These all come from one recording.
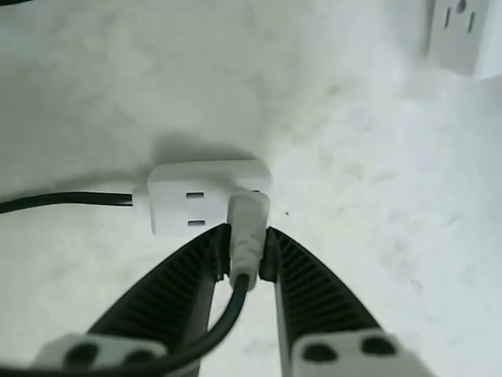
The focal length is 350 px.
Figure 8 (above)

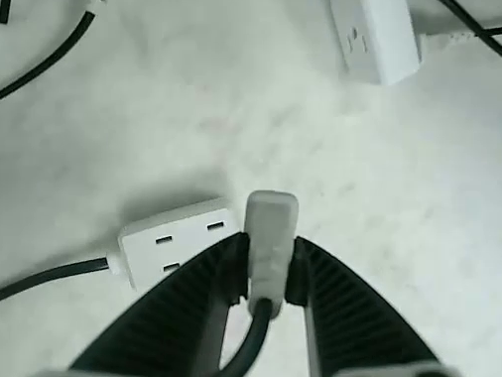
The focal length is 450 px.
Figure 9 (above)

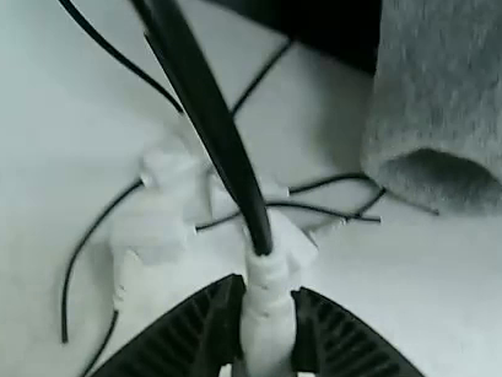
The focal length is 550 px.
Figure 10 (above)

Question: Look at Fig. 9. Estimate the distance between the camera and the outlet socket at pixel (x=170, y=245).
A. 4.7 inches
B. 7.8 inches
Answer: B. 7.8 inches

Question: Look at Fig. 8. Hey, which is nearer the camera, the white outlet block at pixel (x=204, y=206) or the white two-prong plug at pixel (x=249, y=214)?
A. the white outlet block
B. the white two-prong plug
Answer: B. the white two-prong plug

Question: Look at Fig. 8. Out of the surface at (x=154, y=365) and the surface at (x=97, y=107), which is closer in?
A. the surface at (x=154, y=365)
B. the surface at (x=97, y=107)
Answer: A. the surface at (x=154, y=365)

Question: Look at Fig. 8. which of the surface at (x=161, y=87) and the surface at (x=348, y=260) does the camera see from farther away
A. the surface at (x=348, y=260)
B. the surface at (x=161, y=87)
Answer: A. the surface at (x=348, y=260)

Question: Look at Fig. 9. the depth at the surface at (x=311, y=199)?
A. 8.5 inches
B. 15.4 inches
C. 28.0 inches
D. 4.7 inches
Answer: A. 8.5 inches

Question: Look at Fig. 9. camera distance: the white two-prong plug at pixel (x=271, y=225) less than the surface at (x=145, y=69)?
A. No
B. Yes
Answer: B. Yes

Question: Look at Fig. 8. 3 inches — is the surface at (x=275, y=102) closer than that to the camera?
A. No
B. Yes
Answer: A. No

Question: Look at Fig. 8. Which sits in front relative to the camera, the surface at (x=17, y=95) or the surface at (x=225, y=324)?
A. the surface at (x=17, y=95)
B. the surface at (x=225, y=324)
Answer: B. the surface at (x=225, y=324)

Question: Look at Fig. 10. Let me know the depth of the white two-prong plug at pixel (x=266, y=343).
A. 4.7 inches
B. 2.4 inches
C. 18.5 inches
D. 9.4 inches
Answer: A. 4.7 inches

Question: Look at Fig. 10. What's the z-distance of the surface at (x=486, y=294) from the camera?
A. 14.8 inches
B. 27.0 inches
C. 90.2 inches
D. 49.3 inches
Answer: A. 14.8 inches

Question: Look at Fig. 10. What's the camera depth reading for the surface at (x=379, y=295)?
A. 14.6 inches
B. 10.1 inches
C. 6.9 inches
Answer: A. 14.6 inches

